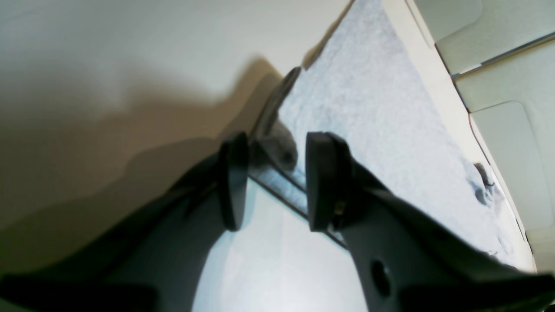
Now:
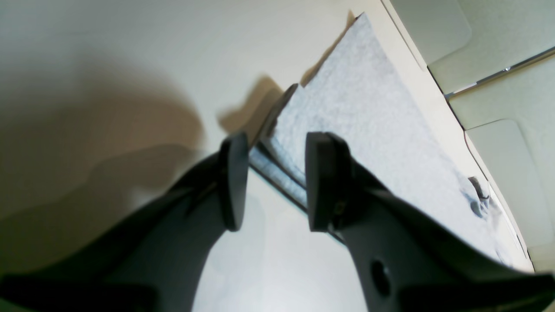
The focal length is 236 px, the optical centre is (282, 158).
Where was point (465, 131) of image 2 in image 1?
[470, 114]
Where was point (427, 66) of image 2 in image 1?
[435, 44]
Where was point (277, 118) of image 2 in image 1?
[278, 110]
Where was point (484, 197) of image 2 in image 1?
[490, 184]
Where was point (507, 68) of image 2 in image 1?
[515, 48]
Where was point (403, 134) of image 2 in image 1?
[411, 121]
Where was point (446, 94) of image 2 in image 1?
[453, 75]
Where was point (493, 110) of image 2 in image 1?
[500, 92]
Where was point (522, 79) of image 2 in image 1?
[534, 58]
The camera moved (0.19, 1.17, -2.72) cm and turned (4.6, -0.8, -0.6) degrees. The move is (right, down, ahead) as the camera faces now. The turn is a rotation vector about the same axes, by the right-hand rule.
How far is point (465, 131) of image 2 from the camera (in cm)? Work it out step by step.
Match in image 1: (470, 114)
Lens distortion: small
Without the rotation = (470, 114) rotated by (-4.6, 0.8, 0.6) degrees = (474, 135)
Shift in x = 474 - 465 = 9 px, too small to triangulate
Depth: about 65.0 cm
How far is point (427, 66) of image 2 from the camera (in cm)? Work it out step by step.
Match in image 1: (435, 44)
Lens distortion: small
Without the rotation = (435, 44) rotated by (-4.6, 0.8, 0.6) degrees = (435, 67)
Shift in x = 435 - 427 = 8 px, too small to triangulate
Depth: about 60.3 cm
